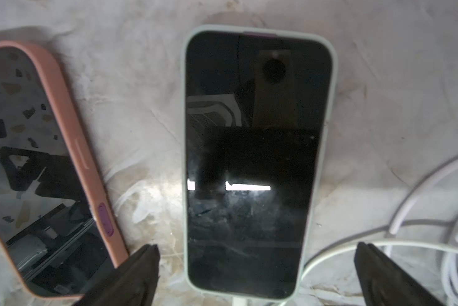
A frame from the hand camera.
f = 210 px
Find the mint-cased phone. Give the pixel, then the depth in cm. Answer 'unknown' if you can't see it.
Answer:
(257, 160), 11.0 cm
